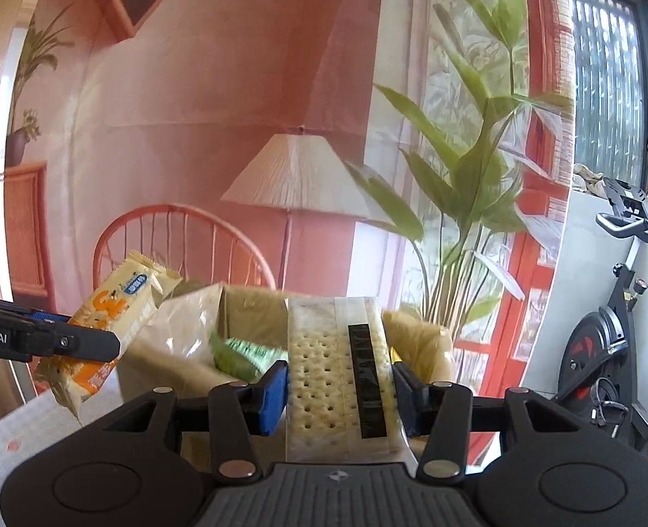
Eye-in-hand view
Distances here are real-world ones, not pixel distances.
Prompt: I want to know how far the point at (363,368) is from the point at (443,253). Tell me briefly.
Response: Somewhere around 0.461 meters.

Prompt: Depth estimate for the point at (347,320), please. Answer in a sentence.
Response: It's about 0.147 meters away.

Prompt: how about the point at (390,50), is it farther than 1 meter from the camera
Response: Nope

